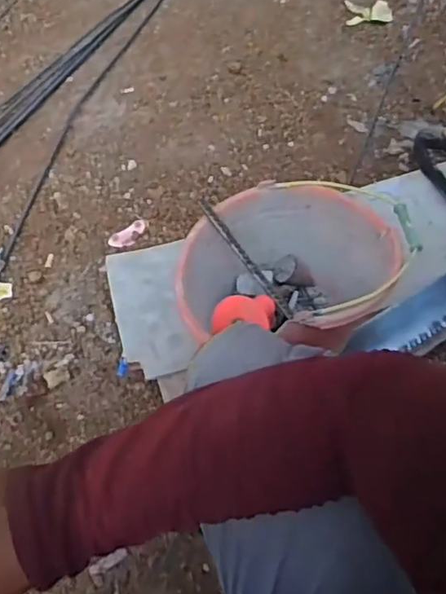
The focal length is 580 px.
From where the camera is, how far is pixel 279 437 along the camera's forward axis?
1.345ft

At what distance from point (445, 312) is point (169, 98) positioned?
2.260ft

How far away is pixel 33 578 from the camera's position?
1.263 ft

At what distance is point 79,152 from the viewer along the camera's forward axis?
1111 millimetres

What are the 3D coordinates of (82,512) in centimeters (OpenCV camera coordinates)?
(-8.9, 13.5, 38.9)

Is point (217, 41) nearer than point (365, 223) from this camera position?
No

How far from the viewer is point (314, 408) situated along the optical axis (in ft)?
1.335

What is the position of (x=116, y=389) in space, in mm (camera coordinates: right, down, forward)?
(-167, 141, 934)

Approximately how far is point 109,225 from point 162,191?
0.119 metres

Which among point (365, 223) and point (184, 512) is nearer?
point (184, 512)

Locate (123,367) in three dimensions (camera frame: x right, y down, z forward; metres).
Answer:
(-0.159, 0.110, 0.945)

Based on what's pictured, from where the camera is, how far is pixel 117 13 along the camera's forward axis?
126.6 centimetres

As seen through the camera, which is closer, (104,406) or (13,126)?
(104,406)

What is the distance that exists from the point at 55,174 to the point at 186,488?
2.734ft

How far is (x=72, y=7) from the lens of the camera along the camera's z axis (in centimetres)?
129.2

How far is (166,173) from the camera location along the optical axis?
109.2 cm

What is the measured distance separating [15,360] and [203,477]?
62.5 centimetres

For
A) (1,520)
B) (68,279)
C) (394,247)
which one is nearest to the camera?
(1,520)

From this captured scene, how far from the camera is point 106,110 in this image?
3.783ft

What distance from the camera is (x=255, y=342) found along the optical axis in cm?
51.1

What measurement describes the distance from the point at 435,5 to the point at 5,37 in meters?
1.035

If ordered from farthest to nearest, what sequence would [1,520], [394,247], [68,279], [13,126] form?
[13,126]
[68,279]
[394,247]
[1,520]

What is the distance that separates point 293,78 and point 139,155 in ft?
1.250
